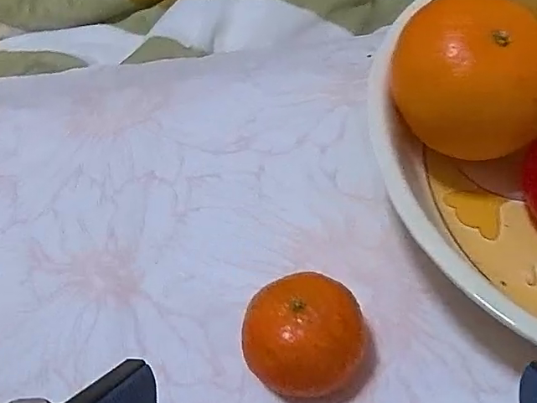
The small mandarin less wide than 17 mm? Return JSON.
Answer:
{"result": false}
Estimate the camera's range to the small mandarin. I need it in millimetres. Return JSON.
Answer:
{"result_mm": 169}
Camera distance of the white oval bowl in millimetres? Return JSON.
Answer:
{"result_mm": 187}
